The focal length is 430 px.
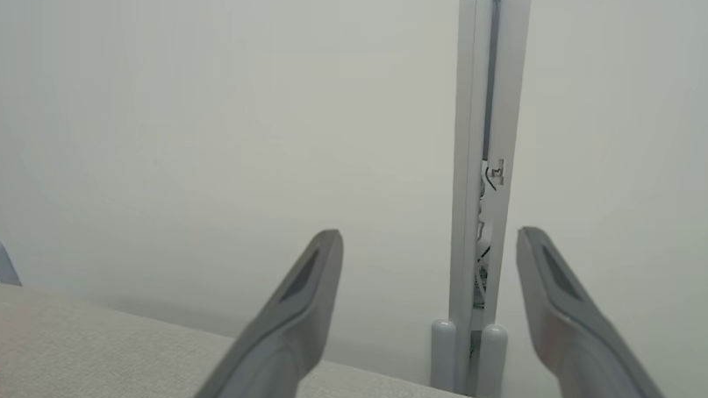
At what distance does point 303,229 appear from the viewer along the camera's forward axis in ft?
2.194

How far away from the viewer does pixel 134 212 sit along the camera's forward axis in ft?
2.637

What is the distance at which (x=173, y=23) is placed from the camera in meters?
0.620

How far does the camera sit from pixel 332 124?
0.582 m

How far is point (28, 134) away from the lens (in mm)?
832

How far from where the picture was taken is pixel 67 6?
0.681m

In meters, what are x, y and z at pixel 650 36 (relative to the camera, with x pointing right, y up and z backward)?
(0.300, 0.165, -0.390)

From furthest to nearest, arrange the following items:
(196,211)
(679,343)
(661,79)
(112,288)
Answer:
(112,288) > (196,211) > (679,343) > (661,79)

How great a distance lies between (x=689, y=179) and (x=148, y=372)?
0.576m

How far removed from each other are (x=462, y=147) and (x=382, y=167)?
111 millimetres

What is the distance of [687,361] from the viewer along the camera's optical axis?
50.2 centimetres

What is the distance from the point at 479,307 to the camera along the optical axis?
0.619 m

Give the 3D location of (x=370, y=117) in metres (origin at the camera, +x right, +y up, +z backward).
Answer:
(0.021, 0.105, -0.556)

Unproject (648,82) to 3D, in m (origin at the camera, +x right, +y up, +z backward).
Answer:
(0.308, 0.121, -0.407)

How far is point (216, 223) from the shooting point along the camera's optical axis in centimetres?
73.7

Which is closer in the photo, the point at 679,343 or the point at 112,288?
the point at 679,343

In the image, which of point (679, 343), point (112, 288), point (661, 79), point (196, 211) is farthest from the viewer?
point (112, 288)

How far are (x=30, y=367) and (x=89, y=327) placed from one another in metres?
0.069

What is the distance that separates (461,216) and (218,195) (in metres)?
0.379

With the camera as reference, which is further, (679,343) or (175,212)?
(175,212)

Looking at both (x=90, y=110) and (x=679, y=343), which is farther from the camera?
(x=90, y=110)

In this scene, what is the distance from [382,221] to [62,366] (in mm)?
368

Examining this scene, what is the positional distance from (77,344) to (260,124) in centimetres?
32.2
